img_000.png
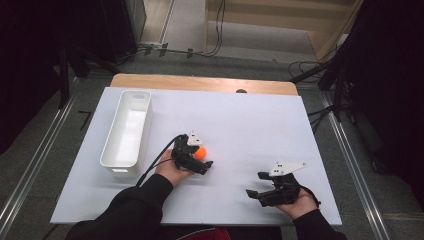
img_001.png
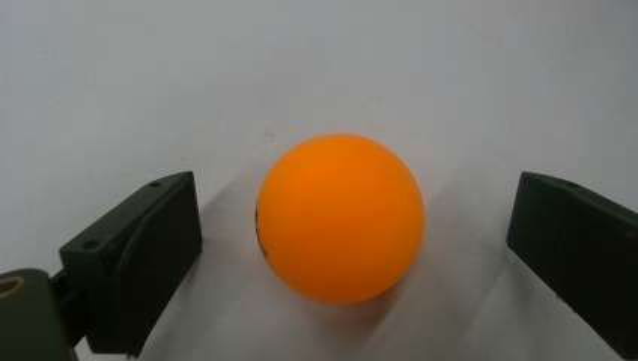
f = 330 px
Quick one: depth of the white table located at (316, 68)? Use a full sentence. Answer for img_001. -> The z-distance from the camera to the white table located at (316, 68) is 12.8 centimetres.
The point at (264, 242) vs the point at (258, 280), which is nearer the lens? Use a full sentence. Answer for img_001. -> Of the point at (264, 242) and the point at (258, 280), the camera is closer to the point at (264, 242).
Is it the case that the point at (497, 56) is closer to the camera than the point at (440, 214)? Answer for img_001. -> No.
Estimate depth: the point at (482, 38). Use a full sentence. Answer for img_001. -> Relative to the camera, the point at (482, 38) sits at a depth of 13.9 centimetres.
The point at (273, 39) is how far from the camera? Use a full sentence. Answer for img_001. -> The estimated depth of the point at (273, 39) from the camera is 13.4 centimetres.
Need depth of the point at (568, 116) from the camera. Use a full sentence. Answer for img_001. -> The point at (568, 116) lies at roughly 12.3 centimetres from the camera.
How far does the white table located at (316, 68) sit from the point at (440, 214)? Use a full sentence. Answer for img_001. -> The 3D distance between the point at (440, 214) and the white table located at (316, 68) comes to 7.2 centimetres.
